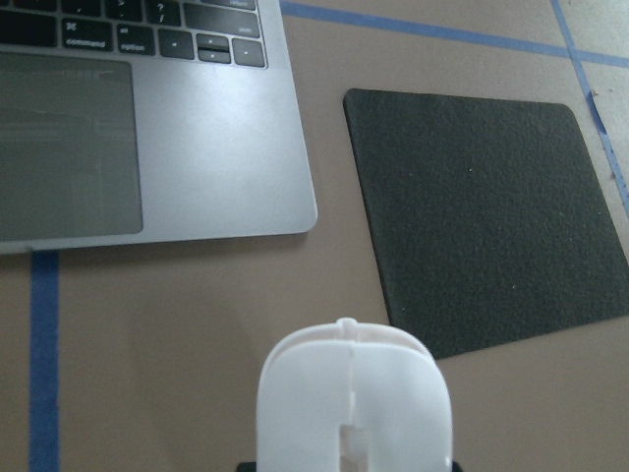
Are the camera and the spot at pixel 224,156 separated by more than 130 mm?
Yes
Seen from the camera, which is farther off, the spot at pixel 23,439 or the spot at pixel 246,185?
The spot at pixel 246,185
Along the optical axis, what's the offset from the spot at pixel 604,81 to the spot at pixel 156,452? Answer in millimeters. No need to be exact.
-212 mm
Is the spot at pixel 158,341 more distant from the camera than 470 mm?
No
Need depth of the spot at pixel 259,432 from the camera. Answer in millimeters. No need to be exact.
125 mm
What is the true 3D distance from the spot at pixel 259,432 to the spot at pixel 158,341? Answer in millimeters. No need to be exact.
90 mm
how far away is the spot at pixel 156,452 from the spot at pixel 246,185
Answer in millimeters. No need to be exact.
126 mm
